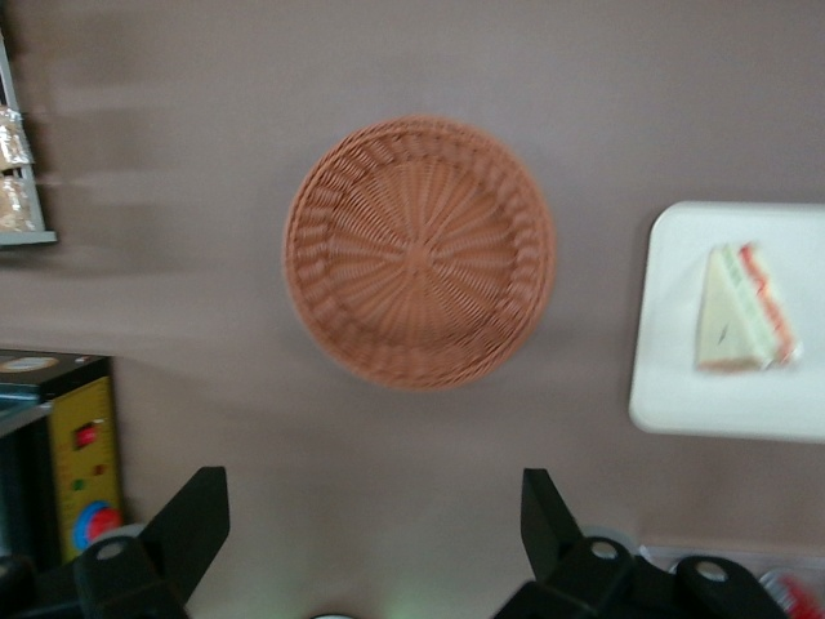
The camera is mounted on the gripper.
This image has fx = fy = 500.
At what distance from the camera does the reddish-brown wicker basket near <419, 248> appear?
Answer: I'd say 0.577 meters.
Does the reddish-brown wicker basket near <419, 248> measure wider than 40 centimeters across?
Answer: No.
